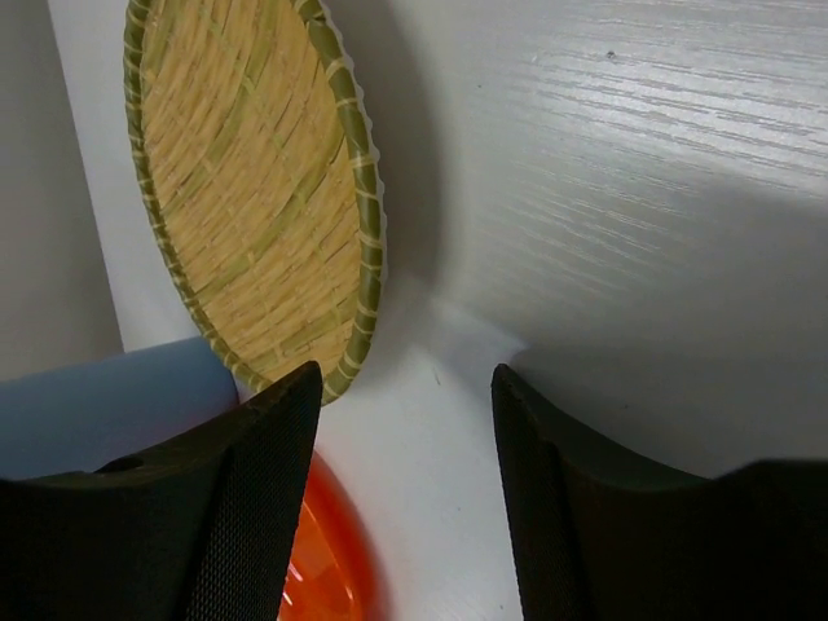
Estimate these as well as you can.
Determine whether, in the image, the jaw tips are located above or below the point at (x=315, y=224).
below
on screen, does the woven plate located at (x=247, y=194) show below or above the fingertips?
above
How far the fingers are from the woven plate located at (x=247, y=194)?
around 0.109 meters
